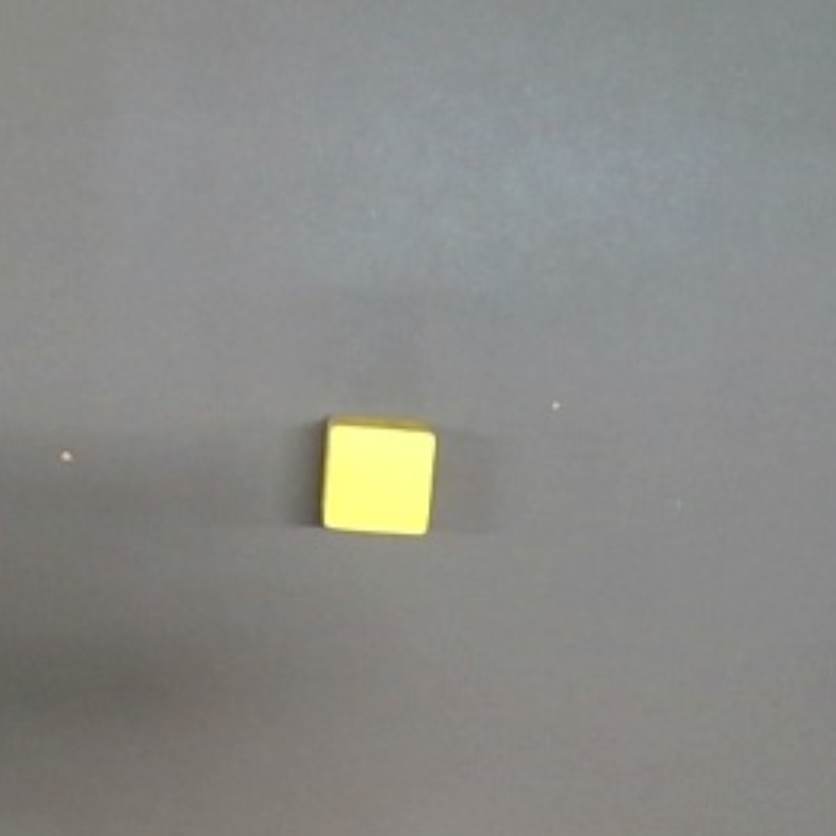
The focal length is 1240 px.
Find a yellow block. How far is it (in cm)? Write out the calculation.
Pixel: (379, 462)
Opposite edges: (375, 533), (382, 422)
Span in the image = √((382 - 375)² + (533 - 422)²) = 111 px
Real span ≈ 5.2 cm
Distance = focal length · real span / span in the image = 1240 · 5.2 / 111 = 58.1 cm
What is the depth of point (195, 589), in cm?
63.8
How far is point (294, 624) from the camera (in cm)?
64.3
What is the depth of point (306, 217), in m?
0.599
